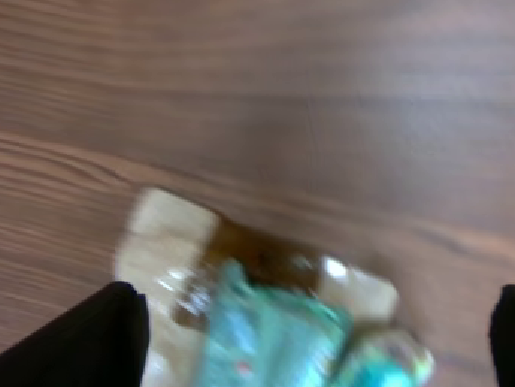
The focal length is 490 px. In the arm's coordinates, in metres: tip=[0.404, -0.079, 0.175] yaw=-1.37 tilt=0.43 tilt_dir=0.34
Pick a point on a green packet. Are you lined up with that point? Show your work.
Green packet: pixel (278, 333)
Where the gripper would land: (327, 186)
Offset right in the image ≈ -0.024 m
Offset up in the image ≈ -0.073 m
Image right, in the arm's axes = (cos(yaw), sin(yaw)) = (cos(-1.37), sin(-1.37)) = (0.199, -0.980)
Image up, in the arm's axes = (-sin(yaw), cos(yaw)) = (0.980, 0.199)
Move = offset right × image right + offset up × image up = -0.024 × (0.199, -0.980) + (-0.073) × (0.980, 0.199) = (-0.076, 0.009) m
Target = tip + move = (0.404, -0.079) + (-0.076, 0.009) = (0.328, -0.070) m
Length of the move = √((-0.076)² + 0.009²) = 0.077 m
Lined up (within 0.02 m)? 0.077 ≥ 0.02, so no
